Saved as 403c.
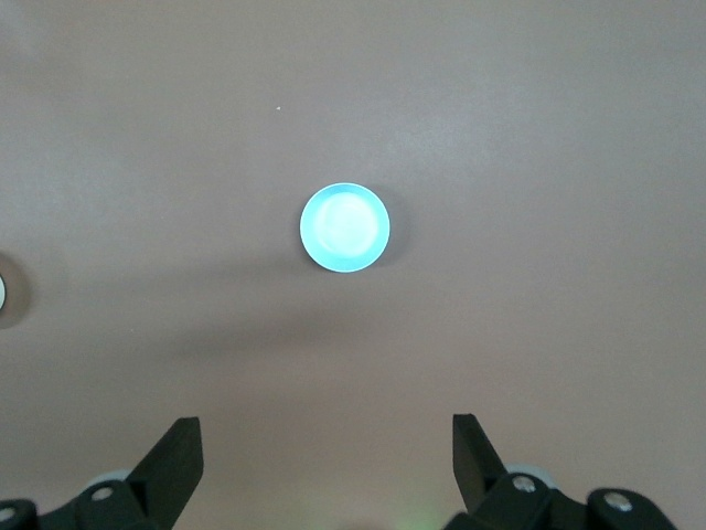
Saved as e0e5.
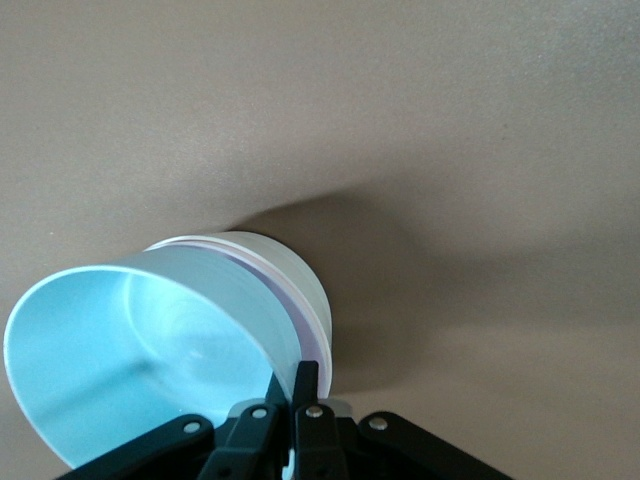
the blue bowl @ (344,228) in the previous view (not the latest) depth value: 24 inches
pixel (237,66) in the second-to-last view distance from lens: 23 inches
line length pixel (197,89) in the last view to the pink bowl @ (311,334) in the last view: 6 inches
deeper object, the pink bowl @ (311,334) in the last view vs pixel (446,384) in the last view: Pixel (446,384) in the last view
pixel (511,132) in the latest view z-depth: 7 inches
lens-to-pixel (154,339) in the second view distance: 8 inches
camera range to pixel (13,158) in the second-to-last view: 24 inches
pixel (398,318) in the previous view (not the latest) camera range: 25 inches
